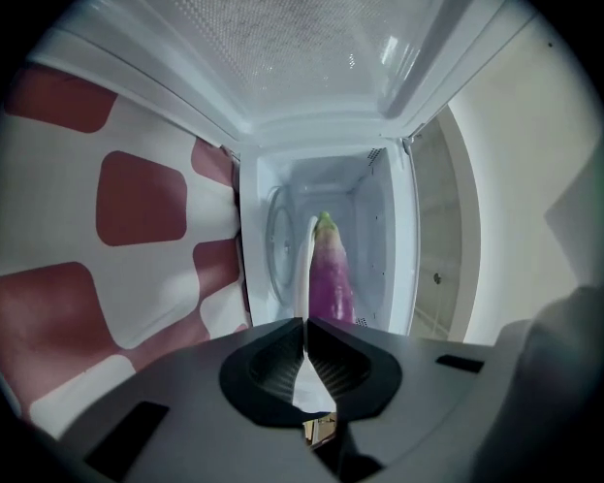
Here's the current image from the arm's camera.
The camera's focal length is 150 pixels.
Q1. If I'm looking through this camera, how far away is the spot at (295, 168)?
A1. Approximately 26.9 centimeters

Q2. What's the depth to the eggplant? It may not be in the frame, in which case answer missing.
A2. Approximately 12.5 centimeters

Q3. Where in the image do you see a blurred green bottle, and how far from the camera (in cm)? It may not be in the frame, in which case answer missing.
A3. missing

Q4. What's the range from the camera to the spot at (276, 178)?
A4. Approximately 25.7 centimeters

